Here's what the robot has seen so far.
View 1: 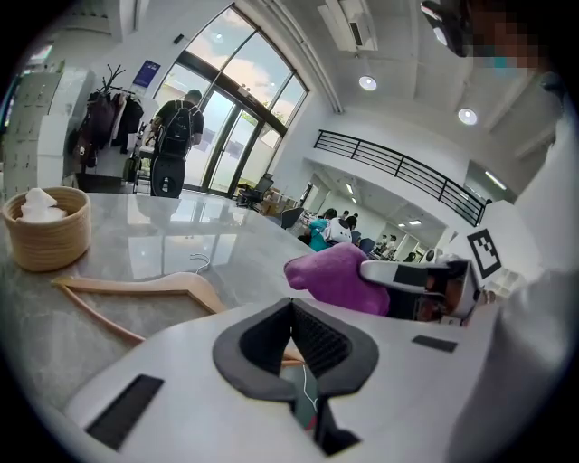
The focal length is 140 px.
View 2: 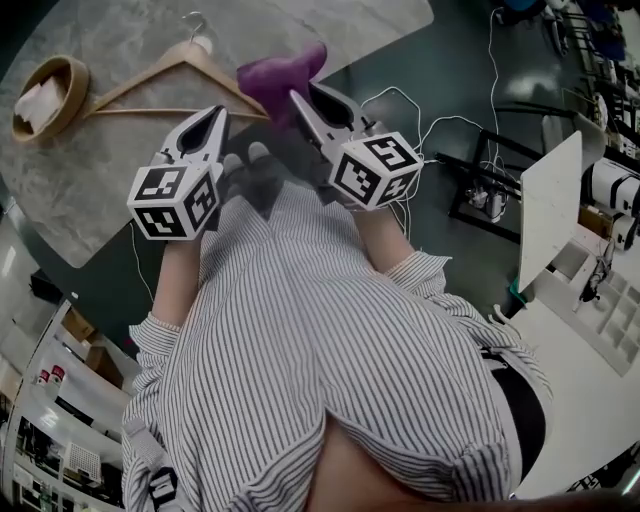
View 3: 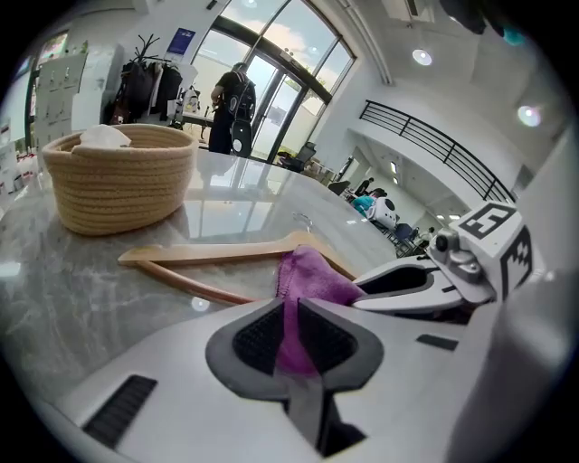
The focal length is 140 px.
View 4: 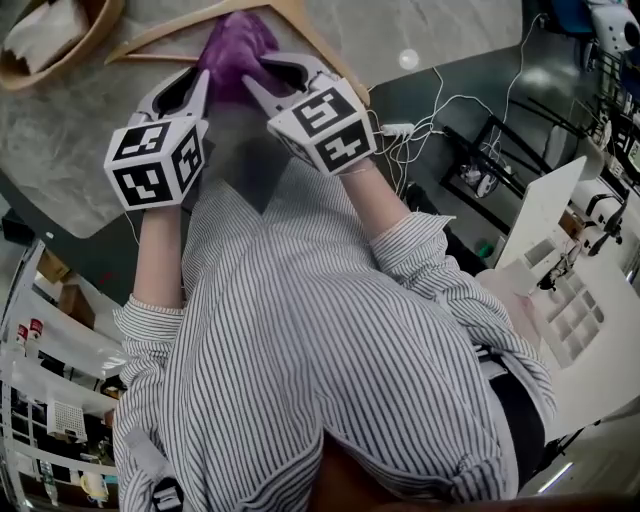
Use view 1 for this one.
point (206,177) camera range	3.05 m
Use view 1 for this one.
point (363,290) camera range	0.14 m
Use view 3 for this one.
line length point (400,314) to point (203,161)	0.49 m
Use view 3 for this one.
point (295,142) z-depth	3.74 m
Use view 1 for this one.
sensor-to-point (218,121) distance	2.48 m
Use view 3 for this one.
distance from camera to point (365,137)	3.86 m
